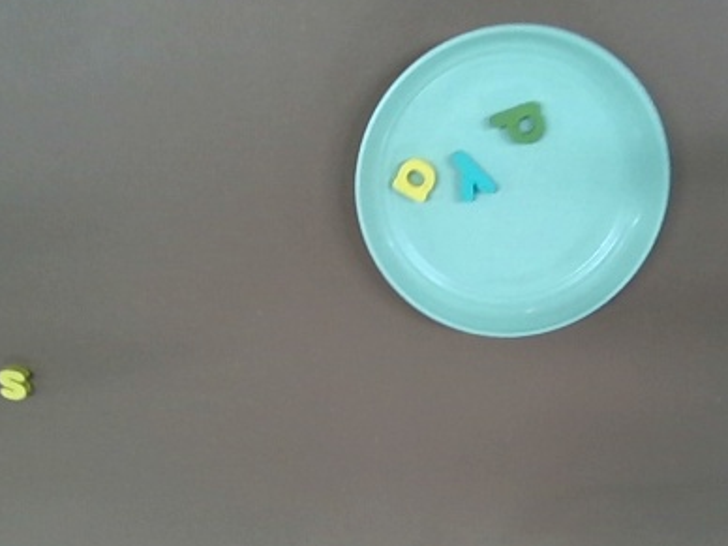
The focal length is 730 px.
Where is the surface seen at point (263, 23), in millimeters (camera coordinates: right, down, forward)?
(-60, -152, 469)

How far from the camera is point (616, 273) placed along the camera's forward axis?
475 millimetres

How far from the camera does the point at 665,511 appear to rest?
0.55 meters

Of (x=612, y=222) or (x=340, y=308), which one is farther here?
(x=340, y=308)

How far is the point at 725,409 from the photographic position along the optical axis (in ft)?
1.69

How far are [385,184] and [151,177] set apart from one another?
157 mm

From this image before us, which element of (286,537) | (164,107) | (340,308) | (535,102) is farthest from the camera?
(286,537)

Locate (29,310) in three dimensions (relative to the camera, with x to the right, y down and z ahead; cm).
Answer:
(-23.9, 2.8, 54.7)

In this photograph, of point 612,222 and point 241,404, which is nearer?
point 612,222

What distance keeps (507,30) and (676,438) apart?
1.061 ft

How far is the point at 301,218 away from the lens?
505 mm

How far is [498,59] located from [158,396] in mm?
344

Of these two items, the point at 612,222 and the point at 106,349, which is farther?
the point at 106,349

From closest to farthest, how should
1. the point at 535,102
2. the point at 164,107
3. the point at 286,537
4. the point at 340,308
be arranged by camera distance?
the point at 535,102
the point at 164,107
the point at 340,308
the point at 286,537

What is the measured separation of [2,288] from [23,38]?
0.17 metres

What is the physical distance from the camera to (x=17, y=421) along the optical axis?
0.58 meters

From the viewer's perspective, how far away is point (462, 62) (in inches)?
17.84

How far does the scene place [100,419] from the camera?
57.1cm

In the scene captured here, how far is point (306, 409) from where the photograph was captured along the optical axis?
551 mm

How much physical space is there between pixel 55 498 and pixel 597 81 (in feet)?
1.70

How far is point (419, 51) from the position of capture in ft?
1.52

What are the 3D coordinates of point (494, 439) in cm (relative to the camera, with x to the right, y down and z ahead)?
(10.0, 12.8, 54.3)

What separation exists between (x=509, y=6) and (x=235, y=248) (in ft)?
0.78
